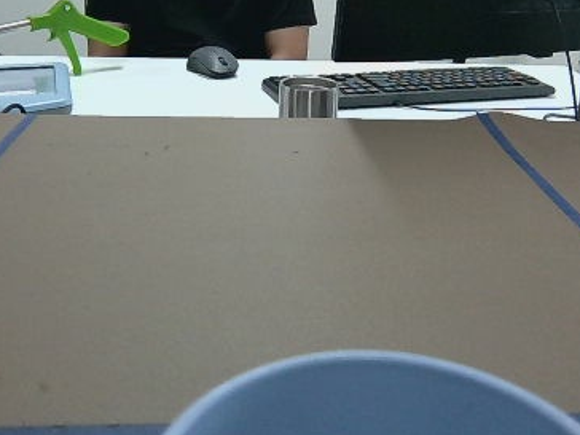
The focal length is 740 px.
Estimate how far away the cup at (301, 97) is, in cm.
70.2
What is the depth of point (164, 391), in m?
0.30
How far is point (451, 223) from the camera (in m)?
0.46
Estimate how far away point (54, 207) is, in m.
0.46
